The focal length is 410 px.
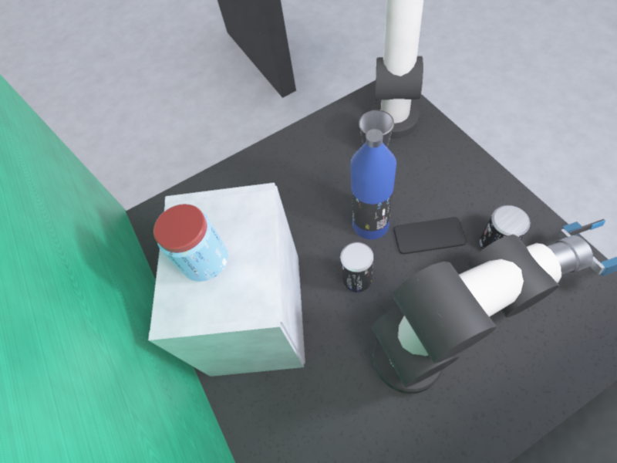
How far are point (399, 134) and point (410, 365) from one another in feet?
2.117

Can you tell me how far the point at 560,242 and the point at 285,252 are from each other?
0.517m

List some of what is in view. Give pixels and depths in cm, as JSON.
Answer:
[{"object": "phone", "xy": [429, 235], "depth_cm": 96.4}, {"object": "bottle", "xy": [372, 187], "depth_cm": 79.9}, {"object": "jar", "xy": [190, 242], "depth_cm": 55.9}, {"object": "can", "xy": [505, 224], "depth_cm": 84.5}]

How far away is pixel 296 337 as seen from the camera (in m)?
0.764

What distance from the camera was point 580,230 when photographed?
2.685 ft

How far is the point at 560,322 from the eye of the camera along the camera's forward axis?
846 millimetres

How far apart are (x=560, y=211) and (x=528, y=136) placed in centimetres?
40.5

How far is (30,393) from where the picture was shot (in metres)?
0.338

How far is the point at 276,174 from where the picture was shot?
1112 millimetres

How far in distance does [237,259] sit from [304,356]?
0.306 meters

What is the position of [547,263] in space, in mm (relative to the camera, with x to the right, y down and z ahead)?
(427, 57, 740)

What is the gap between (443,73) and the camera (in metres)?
2.149

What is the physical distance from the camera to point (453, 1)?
242.8 cm

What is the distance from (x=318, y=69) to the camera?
7.449 ft

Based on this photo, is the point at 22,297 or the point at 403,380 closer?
the point at 22,297

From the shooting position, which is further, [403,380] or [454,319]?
[403,380]

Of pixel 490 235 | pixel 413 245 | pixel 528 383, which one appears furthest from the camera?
pixel 413 245

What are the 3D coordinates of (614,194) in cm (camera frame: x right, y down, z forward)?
(125.9, -15.4, 170.7)
